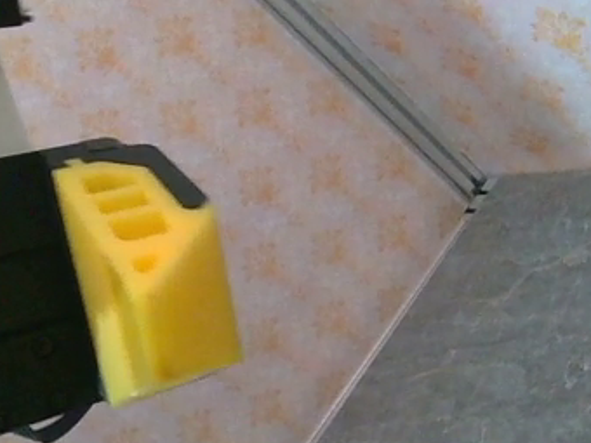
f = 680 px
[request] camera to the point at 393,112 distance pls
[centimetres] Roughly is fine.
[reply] Approx. 89 centimetres.
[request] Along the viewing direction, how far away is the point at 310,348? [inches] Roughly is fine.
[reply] Approx. 35 inches.
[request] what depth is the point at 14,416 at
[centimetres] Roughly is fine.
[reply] Approx. 15 centimetres.
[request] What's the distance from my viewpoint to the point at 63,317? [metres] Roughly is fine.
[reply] Approx. 0.16 metres.
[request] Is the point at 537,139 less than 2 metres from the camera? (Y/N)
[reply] Y.
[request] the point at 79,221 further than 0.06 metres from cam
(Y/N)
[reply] Y.
